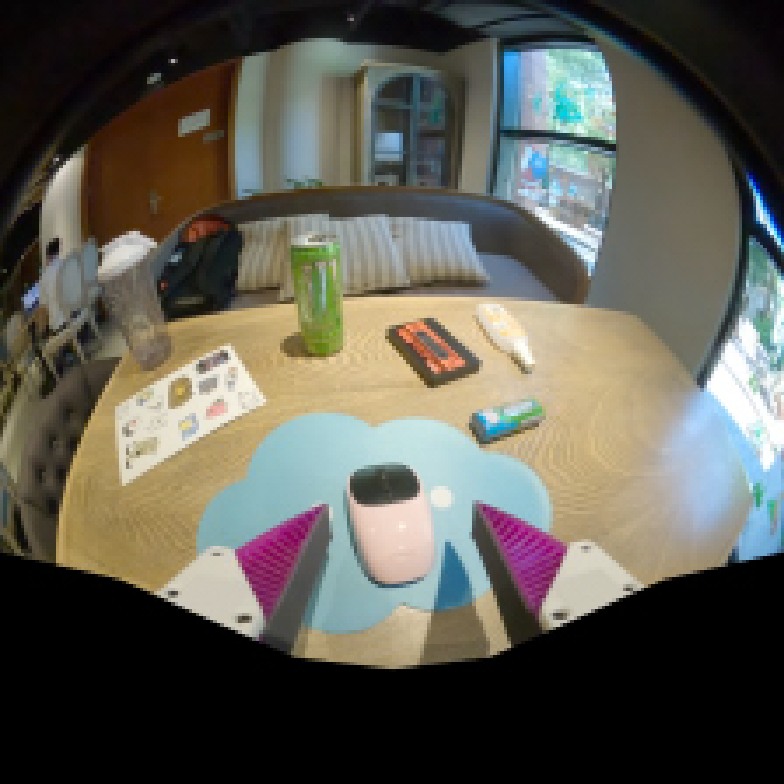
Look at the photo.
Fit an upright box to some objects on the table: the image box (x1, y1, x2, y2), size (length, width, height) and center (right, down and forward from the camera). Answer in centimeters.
- green battery-shaped pack: [469, 399, 546, 444], [8.9, 3.3, 2.1], [12.7, 3.2, 31.4] cm

